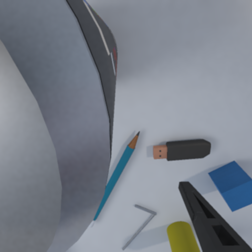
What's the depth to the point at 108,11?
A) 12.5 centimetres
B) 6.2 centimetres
A
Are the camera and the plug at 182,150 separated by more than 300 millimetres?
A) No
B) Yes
A
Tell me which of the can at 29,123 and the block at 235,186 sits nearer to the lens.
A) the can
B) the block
A
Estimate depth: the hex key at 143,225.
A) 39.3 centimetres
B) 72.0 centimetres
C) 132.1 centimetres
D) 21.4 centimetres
D
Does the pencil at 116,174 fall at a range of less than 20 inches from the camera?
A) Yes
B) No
A
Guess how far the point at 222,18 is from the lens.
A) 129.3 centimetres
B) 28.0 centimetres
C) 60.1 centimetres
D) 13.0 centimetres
D
